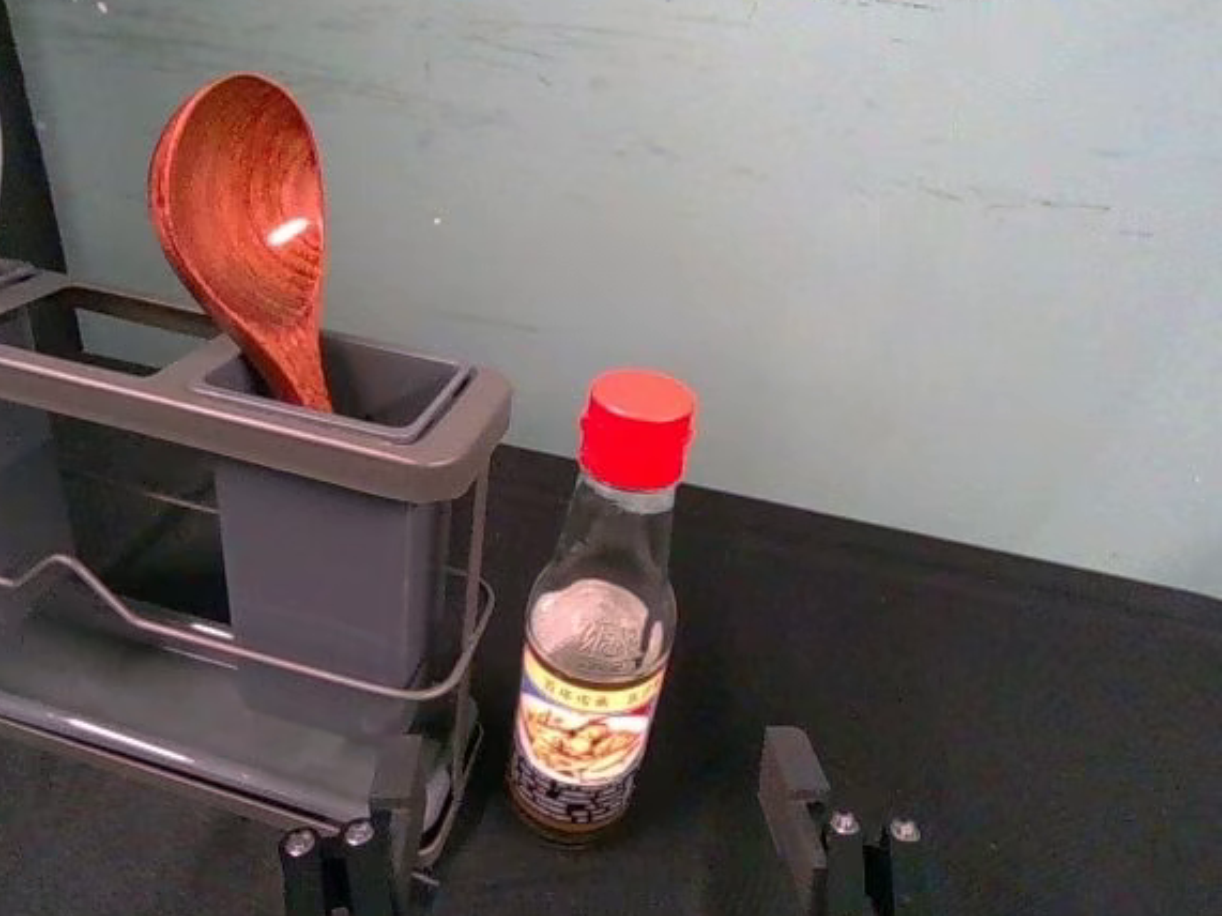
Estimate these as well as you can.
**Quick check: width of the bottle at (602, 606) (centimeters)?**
4.4 centimeters

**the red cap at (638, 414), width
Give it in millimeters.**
29 millimeters

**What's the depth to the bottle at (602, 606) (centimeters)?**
24.4 centimeters

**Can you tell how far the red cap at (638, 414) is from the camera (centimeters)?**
21.7 centimeters

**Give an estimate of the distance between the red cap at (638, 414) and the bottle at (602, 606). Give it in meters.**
0.062 meters

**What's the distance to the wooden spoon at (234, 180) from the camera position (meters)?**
0.229 meters

